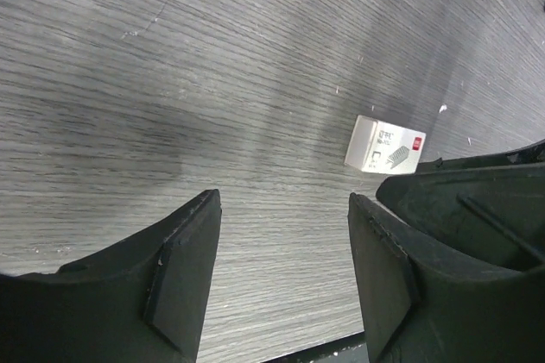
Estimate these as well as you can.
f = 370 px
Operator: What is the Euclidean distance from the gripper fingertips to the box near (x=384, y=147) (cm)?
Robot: Approx. 9.5 cm.
